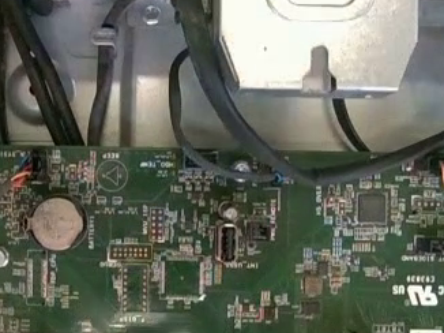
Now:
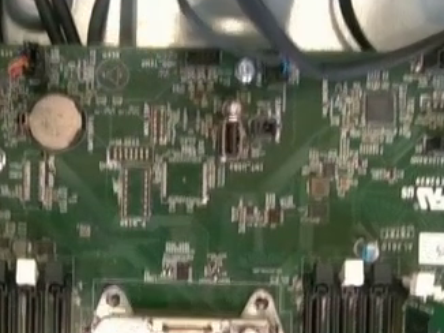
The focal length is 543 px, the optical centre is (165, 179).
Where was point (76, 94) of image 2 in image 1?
[77, 194]
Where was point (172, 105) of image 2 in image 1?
[170, 206]
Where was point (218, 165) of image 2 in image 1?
[215, 264]
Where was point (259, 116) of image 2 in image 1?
[254, 217]
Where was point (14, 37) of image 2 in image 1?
[16, 129]
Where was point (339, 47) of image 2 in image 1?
[332, 141]
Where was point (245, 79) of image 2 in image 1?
[241, 180]
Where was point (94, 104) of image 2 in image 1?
[95, 203]
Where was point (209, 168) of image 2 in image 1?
[205, 267]
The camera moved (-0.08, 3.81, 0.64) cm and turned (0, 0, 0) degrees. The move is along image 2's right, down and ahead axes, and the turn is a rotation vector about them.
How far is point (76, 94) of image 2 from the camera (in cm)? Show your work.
Same point in image 1: (77, 194)
Lens distortion: small
Corrected for the turn = (77, 194) rotated by (0, 0, 0) degrees = (77, 194)
Shift in y = 194 - 94 = 100 px
Pixels from centre = 194 - 179 = 15 px
Depth = (focal length * move down - pixels from centre * move ahead) / shift = (543 * 3.81 - 15 * 0.64) / 100 = (2068.83 - 9.6) / 100 = 2059.23 / 100 = 20.6 cm
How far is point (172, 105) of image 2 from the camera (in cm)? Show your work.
Same point in image 1: (170, 206)
Lens distortion: small
Corrected for the turn = (170, 206) rotated by (0, 0, 0) degrees = (170, 206)
Shift in y = 206 - 105 = 101 px
Pixels from centre = 206 - 179 = 27 px
Depth = (focal length * move down - pixels from centre * move ahead) / shift = (543 * 3.81 - 27 * 0.64) / 101 = (2068.83 - 17.28) / 101 = 2051.55 / 101 = 20.3 cm
